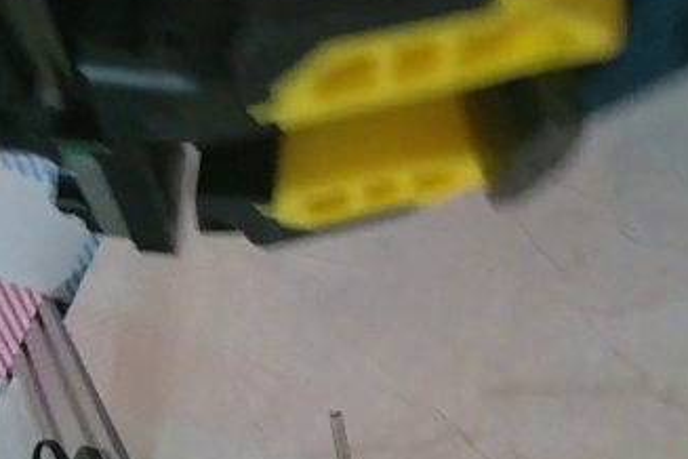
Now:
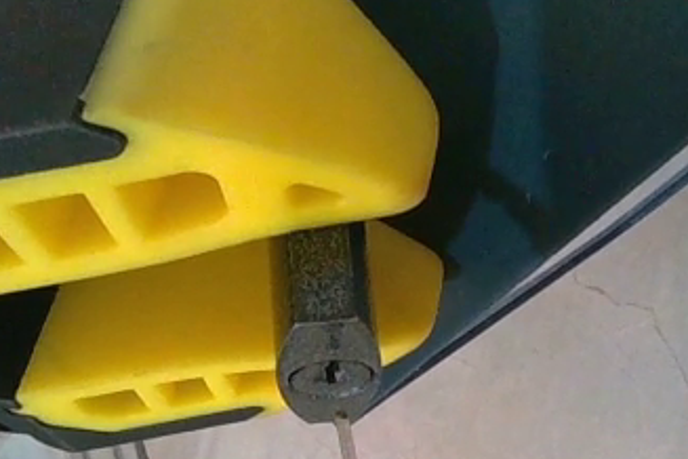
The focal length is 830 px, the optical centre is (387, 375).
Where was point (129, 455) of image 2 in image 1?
[99, 433]
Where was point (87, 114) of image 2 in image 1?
moved
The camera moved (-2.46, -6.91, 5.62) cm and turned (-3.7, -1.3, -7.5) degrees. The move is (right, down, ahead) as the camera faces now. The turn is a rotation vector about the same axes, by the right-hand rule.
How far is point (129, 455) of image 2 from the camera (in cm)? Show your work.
Same point in image 1: (99, 433)
Lens distortion: small
Without the rotation = (99, 433) rotated by (3.7, 1.3, 7.5) degrees = (119, 343)
Parallax in y = 343 - 455 = -112 px
Pixels from centre = 343 - 375 = -32 px
Depth = (focal length * move down - pixels from centre * move ahead) / parallax = (830 * (-6.91) - (-32) * 5.62) / (-112) = (-5735.3 - (-179.84)) / (-112) = -5555.46 / (-112) = 49.6 cm
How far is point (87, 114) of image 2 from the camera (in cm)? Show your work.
Same point in image 1: it moved, so can't triangulate
Depth ~ 7.4 cm
